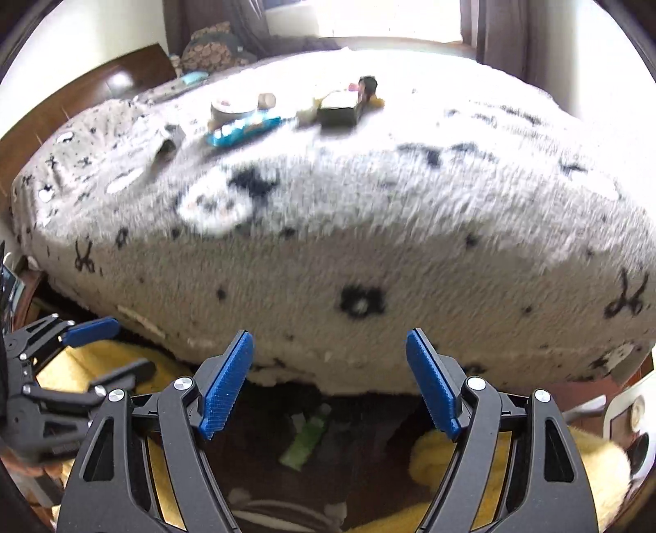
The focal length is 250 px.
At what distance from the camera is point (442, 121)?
0.222 metres

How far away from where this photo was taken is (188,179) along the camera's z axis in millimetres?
208

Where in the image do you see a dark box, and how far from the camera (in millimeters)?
(338, 113), 223 millimeters

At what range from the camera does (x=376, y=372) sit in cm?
20.2

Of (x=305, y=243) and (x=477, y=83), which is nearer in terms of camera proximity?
(x=305, y=243)

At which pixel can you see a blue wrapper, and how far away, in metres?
[241,129], 0.237 metres

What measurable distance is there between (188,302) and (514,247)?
0.245 m

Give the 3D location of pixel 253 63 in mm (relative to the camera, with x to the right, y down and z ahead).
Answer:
(-488, -1365, 1203)

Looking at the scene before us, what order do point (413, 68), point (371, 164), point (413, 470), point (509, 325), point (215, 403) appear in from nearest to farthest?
point (215, 403) → point (509, 325) → point (371, 164) → point (413, 470) → point (413, 68)

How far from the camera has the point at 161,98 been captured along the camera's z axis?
85.1 centimetres

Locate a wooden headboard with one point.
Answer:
(118, 82)

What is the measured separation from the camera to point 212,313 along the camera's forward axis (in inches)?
7.49

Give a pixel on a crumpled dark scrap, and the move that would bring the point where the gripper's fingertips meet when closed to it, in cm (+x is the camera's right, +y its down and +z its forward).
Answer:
[167,142], offset (-21.9, -21.1, 13.3)

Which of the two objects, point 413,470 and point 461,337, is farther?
point 413,470

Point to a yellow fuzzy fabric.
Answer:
(430,459)

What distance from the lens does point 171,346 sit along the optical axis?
29.1 centimetres

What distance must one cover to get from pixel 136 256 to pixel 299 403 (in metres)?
0.432

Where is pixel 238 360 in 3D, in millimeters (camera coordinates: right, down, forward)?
(-38, 38, 97)

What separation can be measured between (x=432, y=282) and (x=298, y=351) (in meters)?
0.123

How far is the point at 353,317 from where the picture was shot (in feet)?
0.513

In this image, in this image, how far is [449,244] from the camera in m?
0.133

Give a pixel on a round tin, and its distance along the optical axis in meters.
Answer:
(231, 109), 0.271 meters

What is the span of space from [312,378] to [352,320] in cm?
12.9
